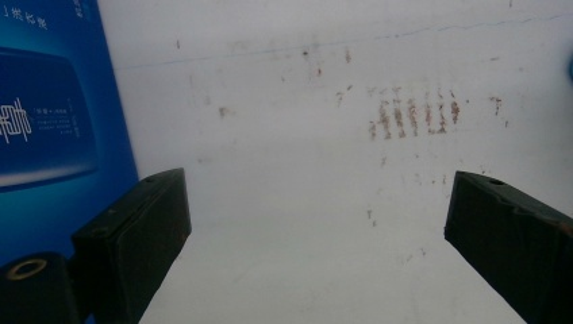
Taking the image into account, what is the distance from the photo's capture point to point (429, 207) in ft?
0.797

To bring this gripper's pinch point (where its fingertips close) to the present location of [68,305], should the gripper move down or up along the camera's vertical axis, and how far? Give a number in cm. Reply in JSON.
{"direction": "down", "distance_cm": 1.6}

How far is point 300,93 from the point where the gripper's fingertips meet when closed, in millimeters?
126

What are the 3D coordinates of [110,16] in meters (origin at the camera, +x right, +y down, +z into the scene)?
(-0.129, -0.106, 0.212)

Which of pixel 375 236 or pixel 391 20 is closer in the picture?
pixel 391 20

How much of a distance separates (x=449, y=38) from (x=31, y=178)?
27.4cm

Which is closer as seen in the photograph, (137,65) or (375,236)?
(137,65)

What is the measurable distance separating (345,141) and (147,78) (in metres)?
0.158

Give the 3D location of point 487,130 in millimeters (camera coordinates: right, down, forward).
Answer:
(159, -26, 232)

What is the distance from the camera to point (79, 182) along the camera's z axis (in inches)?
6.52

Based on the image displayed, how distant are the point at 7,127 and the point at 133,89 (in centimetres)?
10.3

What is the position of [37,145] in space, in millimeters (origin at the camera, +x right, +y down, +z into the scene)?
(-121, -8, 140)

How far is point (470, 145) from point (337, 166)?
0.357ft

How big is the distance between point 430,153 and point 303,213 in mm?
113

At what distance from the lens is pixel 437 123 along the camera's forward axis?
23.0 cm

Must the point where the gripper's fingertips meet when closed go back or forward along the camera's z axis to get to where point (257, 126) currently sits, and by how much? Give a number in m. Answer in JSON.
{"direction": "forward", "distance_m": 0.115}

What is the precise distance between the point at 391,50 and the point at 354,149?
0.258ft

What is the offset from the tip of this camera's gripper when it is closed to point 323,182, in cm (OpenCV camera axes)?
(2.0, 0.9, 12.4)

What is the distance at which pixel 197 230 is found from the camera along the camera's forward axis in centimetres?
24.4

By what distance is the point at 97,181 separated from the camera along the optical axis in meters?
0.181

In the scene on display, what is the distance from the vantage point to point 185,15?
21.3 centimetres

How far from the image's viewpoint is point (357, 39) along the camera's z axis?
21.8cm

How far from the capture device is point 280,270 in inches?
9.90

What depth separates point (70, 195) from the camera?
0.521 ft
